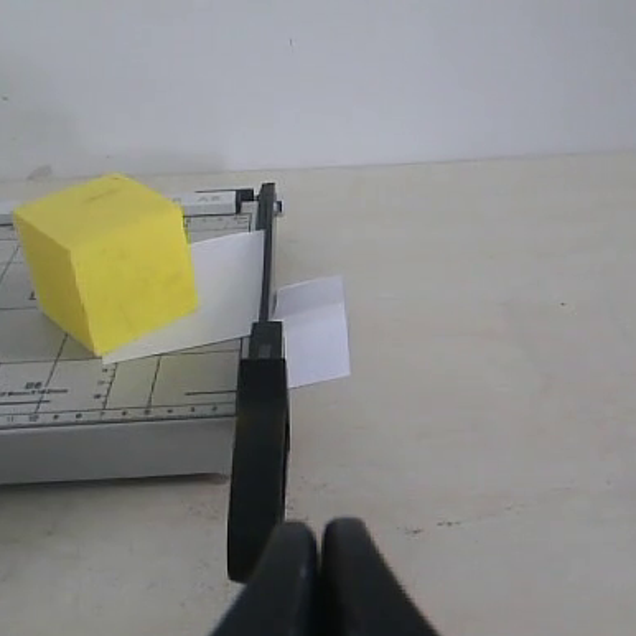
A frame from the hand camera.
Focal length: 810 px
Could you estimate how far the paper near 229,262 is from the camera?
About 0.470 m from the camera.

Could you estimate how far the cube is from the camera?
About 0.375 m from the camera.

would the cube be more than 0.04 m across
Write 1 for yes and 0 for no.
1

